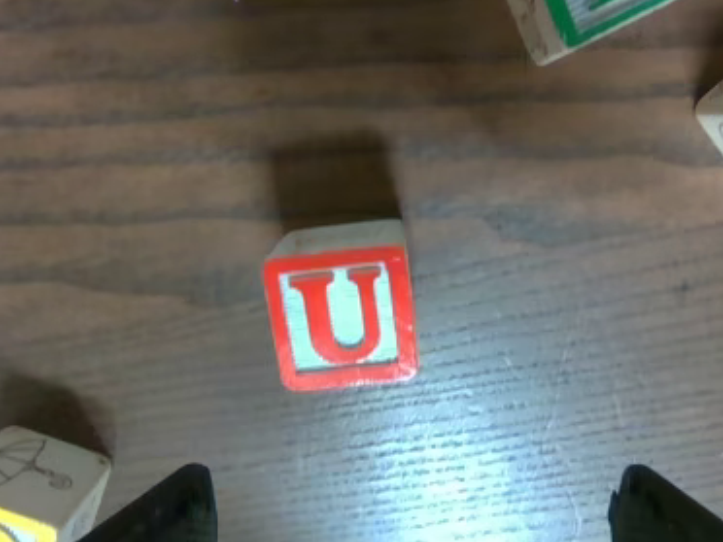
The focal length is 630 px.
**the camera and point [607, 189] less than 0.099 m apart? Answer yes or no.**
no

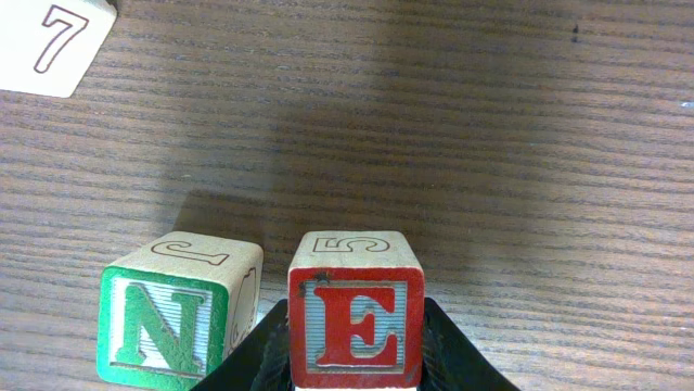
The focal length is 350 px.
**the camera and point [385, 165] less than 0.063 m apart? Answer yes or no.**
no

